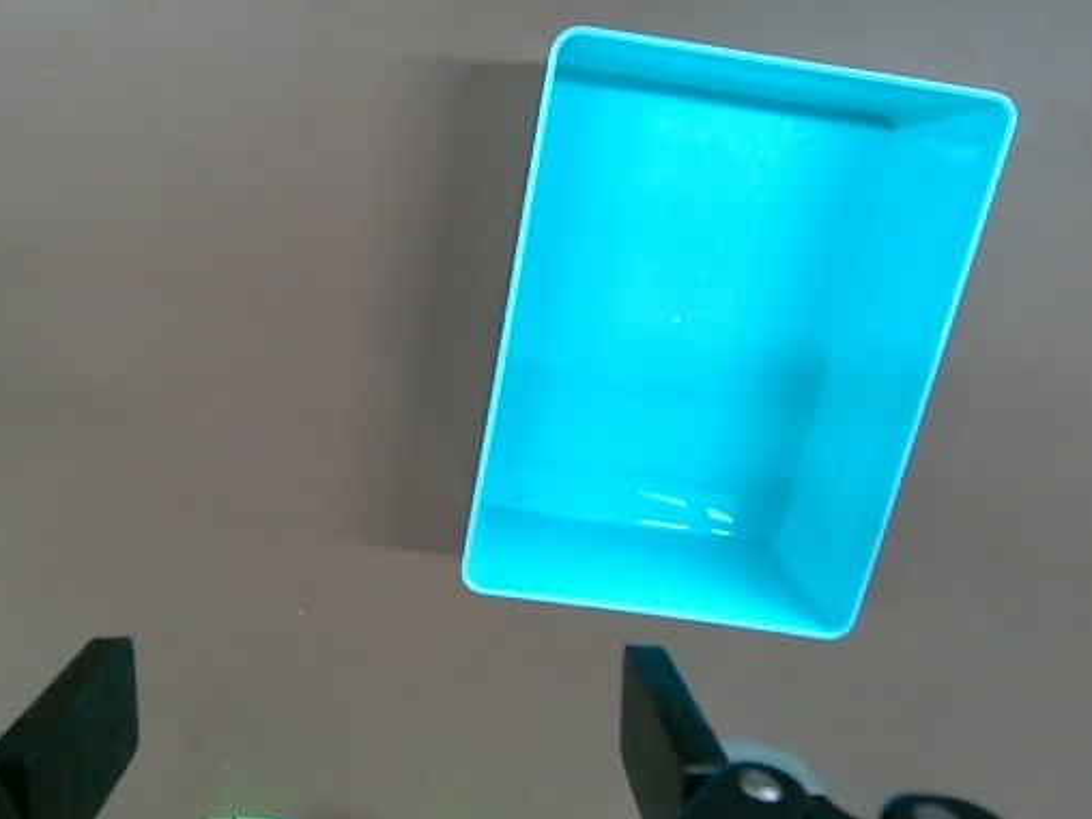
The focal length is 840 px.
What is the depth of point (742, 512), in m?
0.589
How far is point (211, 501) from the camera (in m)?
0.594
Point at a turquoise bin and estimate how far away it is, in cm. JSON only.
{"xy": [749, 237], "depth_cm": 53.7}
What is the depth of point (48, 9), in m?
0.507
